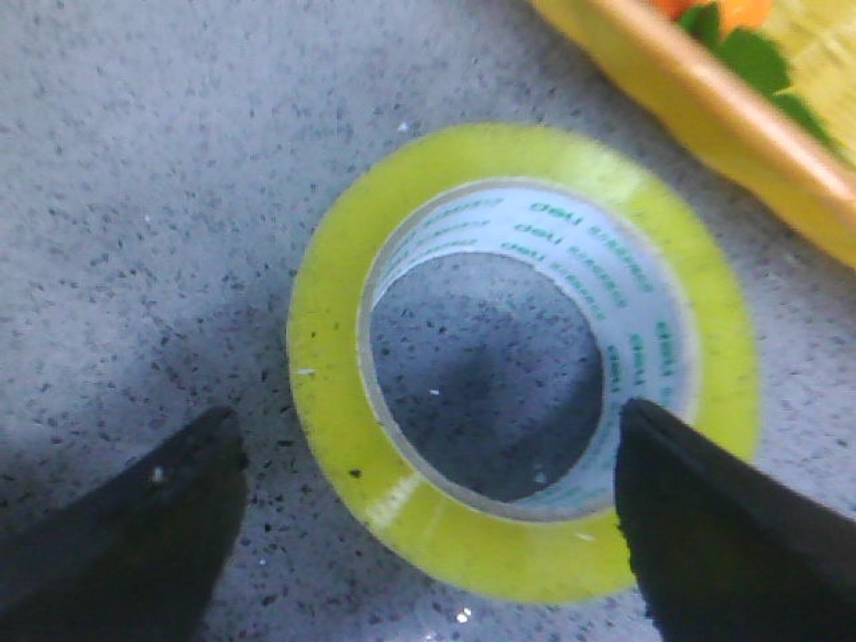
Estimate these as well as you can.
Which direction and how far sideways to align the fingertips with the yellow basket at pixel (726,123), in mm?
right 77

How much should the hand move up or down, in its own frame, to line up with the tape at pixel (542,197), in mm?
up 37

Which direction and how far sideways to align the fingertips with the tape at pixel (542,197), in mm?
right 29

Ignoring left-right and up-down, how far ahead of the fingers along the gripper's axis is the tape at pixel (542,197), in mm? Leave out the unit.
63

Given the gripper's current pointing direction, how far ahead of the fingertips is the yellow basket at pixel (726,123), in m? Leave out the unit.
0.074

